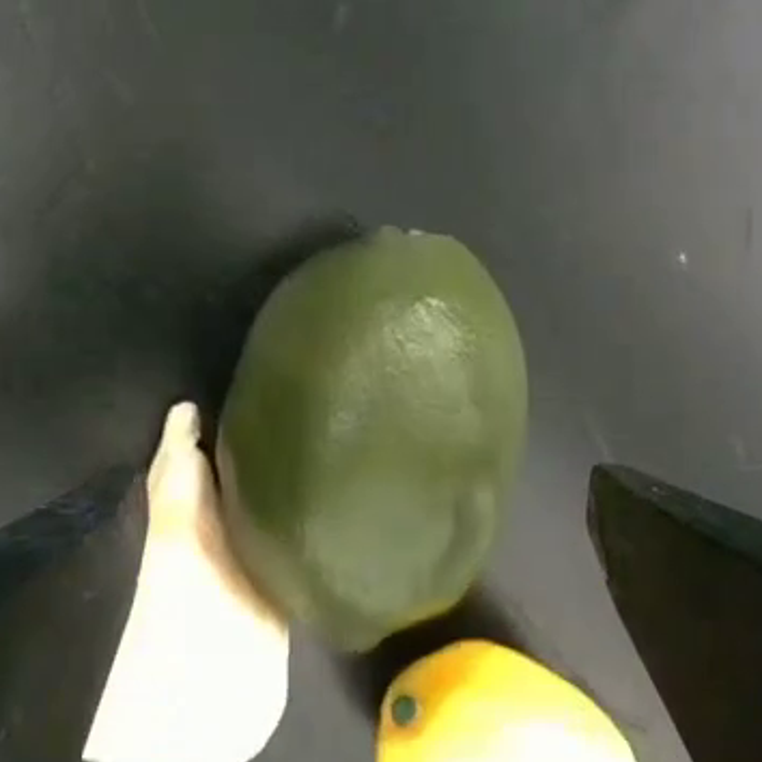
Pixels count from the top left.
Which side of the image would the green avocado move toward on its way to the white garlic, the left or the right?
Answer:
left
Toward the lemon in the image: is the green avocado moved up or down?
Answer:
down
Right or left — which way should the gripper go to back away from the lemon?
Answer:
left
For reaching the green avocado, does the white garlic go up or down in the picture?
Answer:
up
